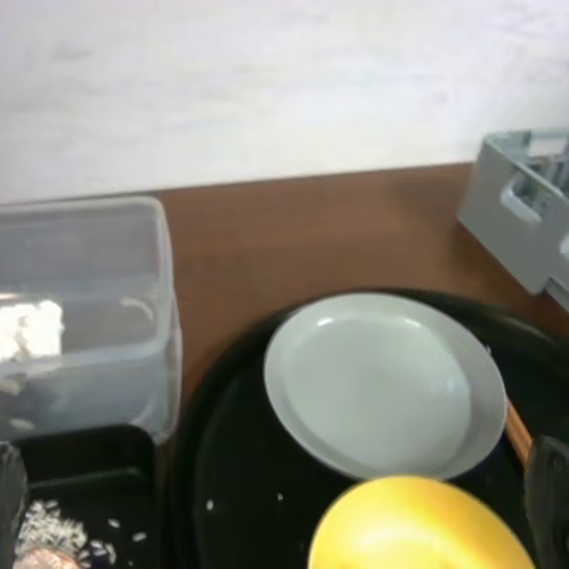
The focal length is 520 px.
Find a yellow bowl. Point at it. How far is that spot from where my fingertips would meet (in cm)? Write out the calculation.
Where the fingertips would meet: pixel (274, 467), depth ≈ 9.5 cm
Yellow bowl: pixel (406, 522), depth ≈ 30.6 cm
Forward = object depth - fingertip depth = 30.6 - 9.5 = 21.1 cm
Right of the fingertips ≈ 7.7 cm
Down from the fingertips ≈ 10.8 cm
Total distance = √(forward² + right² + down²) = √(21.1² + 7.7² + 10.8²) = 24.9 cm
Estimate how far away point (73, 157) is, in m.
0.610
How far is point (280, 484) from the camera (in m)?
0.352
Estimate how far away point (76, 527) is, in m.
0.324
